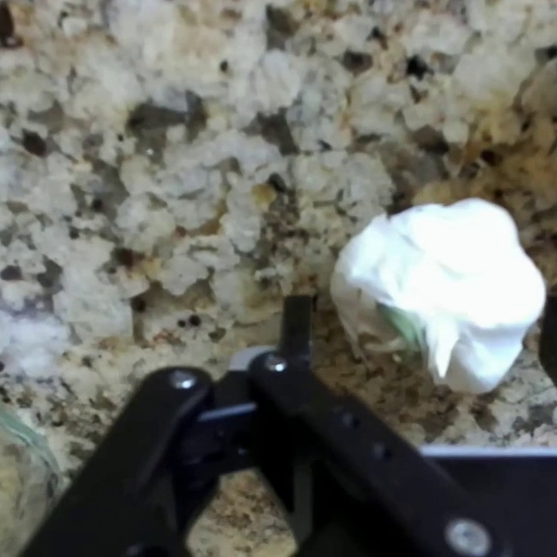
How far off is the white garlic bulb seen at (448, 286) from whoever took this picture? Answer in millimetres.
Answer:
127 mm
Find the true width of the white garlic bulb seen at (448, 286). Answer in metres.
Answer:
0.050 m
